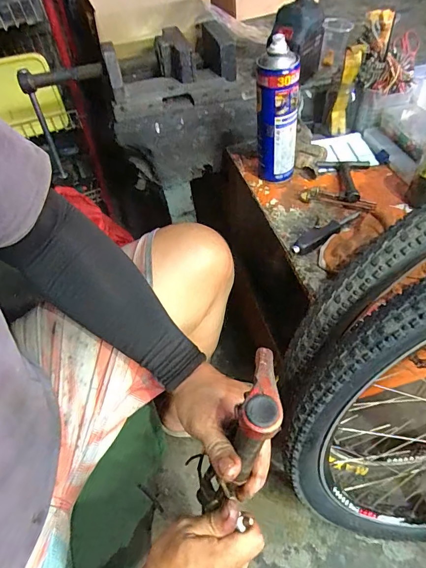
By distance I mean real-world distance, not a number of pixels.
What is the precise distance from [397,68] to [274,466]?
82.5 cm

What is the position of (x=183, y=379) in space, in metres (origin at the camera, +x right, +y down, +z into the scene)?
(-0.033, 0.105, 0.408)

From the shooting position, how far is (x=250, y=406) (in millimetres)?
300

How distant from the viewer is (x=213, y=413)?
36.7cm

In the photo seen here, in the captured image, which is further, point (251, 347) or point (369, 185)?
point (251, 347)

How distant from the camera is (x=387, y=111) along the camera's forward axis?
70.9 cm

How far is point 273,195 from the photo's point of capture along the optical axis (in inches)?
26.48

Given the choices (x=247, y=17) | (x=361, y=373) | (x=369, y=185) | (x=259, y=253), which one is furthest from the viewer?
(x=247, y=17)

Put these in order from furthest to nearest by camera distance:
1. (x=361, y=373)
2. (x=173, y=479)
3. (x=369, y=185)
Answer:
(x=173, y=479) > (x=369, y=185) > (x=361, y=373)

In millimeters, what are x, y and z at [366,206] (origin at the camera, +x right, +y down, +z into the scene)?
(253, -128, 612)

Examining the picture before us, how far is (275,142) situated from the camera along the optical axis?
0.621 metres

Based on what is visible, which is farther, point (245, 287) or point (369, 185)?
point (245, 287)

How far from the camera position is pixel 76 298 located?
0.404 meters

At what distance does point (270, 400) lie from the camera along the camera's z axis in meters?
0.301

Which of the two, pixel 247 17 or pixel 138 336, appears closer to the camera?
pixel 138 336

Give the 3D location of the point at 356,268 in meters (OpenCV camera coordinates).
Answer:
(0.172, -0.018, 0.443)

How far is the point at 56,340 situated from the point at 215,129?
53.0cm

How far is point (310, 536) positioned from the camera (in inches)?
28.88

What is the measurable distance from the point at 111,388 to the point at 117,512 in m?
0.186

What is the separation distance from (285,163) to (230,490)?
51.2 cm

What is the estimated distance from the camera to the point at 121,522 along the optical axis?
502mm

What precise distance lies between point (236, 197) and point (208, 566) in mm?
705

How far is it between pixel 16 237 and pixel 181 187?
1.730ft
